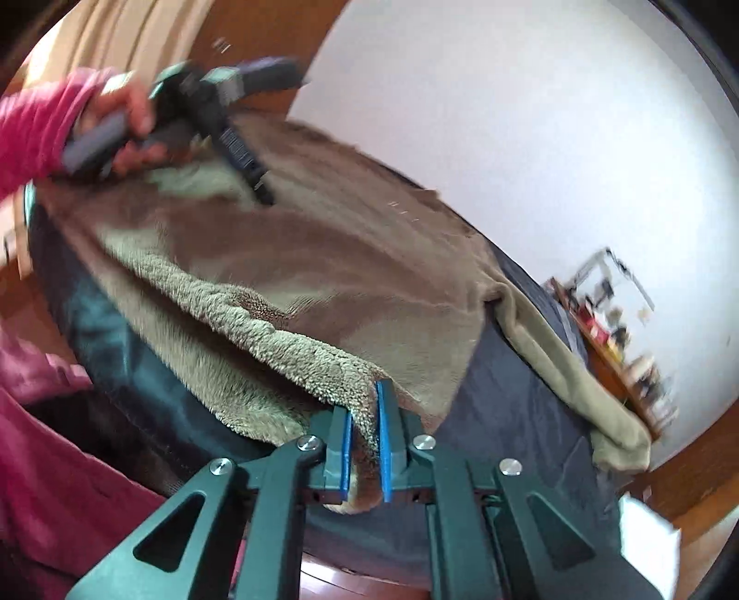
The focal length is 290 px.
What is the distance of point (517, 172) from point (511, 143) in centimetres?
17.3

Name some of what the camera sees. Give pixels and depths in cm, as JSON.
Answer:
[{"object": "dark sheet", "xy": [499, 416], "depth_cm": 22.2}]

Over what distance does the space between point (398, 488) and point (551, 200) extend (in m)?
1.774

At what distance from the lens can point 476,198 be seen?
1.472 meters

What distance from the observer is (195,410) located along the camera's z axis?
0.385 feet

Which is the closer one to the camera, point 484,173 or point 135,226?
point 135,226

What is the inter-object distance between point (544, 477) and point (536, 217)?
161.6 centimetres

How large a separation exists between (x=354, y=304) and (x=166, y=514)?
0.185 metres

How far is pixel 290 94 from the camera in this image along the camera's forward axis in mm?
1414

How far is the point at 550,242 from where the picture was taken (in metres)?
1.406

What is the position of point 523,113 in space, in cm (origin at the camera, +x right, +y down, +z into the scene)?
(88.7, -113.9, 110.5)

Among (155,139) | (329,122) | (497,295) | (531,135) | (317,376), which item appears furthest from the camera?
(329,122)

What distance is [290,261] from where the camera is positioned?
21.2cm

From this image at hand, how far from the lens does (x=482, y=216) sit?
150.8 centimetres

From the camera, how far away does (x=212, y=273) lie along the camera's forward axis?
0.167 meters

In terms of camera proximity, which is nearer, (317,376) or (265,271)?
(317,376)

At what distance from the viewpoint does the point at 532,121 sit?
1.109 meters

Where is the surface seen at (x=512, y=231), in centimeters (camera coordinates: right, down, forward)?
(87.1, -50.9, 147.5)
